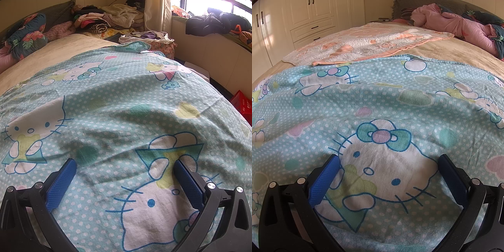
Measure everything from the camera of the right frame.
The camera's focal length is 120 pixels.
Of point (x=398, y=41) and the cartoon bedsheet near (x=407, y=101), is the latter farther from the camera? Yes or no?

No.

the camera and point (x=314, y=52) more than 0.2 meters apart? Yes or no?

Yes.

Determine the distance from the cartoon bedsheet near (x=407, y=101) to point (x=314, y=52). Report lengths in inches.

18.6 inches.

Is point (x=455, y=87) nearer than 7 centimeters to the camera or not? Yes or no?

No.

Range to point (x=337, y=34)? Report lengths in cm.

64.8 centimeters.

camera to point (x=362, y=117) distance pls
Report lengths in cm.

12.5 centimeters.

